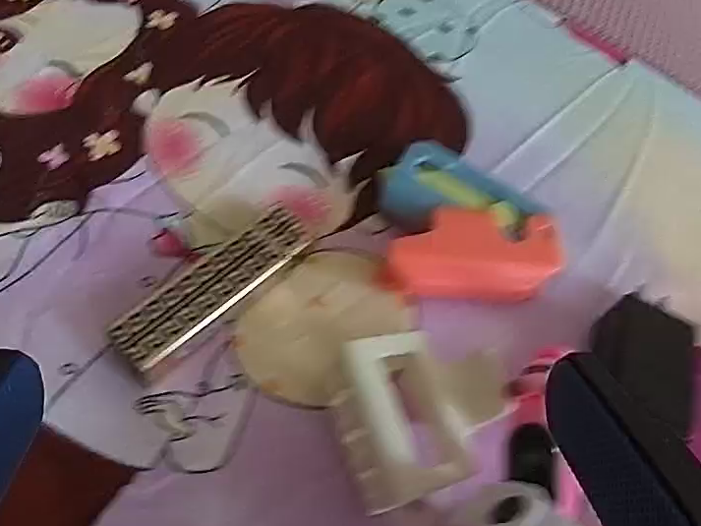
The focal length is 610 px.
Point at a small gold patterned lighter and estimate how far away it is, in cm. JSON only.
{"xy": [153, 335], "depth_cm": 18.2}
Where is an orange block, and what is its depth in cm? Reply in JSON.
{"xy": [465, 256], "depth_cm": 20.4}
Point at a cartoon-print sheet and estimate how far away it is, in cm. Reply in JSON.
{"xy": [93, 60], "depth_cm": 26.0}
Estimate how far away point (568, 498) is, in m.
0.140
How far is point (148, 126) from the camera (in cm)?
24.4
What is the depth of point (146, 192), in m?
0.228
